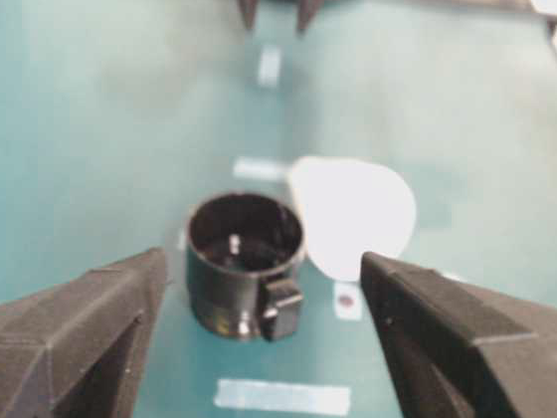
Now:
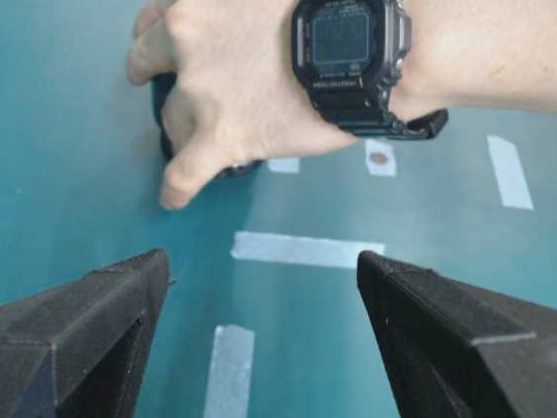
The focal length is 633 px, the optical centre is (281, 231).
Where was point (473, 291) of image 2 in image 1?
on the gripper
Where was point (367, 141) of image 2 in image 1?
[336, 284]
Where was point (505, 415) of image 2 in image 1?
on the gripper
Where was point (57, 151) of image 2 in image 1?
hidden
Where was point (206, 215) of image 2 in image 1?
[193, 363]
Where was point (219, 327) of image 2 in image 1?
out of view
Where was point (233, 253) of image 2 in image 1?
[216, 400]
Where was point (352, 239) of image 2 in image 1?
[320, 383]
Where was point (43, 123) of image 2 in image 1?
[49, 274]
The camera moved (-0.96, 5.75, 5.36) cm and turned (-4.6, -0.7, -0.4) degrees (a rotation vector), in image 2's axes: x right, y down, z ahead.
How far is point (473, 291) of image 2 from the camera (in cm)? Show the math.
In image 1: it moves with the camera, so can't triangulate
Depth ≈ 10.7 cm
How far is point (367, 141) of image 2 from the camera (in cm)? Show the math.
In image 1: (336, 284)
Lens distortion: small
Without the rotation = (336, 284) rotated by (4.6, 0.7, 0.4) degrees = (343, 233)
Shift in y = 233 - 141 = 92 px
Pixels from centre = 233 - 231 = 2 px
Depth = (focal length × move down - pixels from centre × move ahead) / shift = (633 × 5.75 - 2 × 5.36) / 92 = (3639.75 - 10.72) / 92 = 3629.03 / 92 = 39.4 cm
